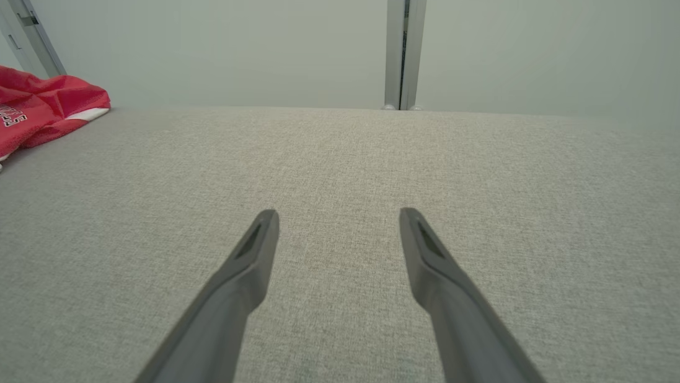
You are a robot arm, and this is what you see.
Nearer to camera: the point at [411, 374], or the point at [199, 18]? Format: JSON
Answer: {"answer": "point at [411, 374]"}
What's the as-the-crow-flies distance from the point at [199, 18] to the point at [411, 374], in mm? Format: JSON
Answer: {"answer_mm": 854}
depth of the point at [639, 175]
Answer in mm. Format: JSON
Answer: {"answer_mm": 259}
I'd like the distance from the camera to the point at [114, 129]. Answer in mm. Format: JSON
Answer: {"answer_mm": 387}
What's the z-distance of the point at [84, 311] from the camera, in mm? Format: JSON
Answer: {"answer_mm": 173}
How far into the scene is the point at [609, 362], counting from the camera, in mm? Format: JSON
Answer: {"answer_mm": 143}
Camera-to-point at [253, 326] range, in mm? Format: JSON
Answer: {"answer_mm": 163}
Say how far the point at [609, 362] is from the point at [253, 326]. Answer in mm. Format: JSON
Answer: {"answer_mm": 177}
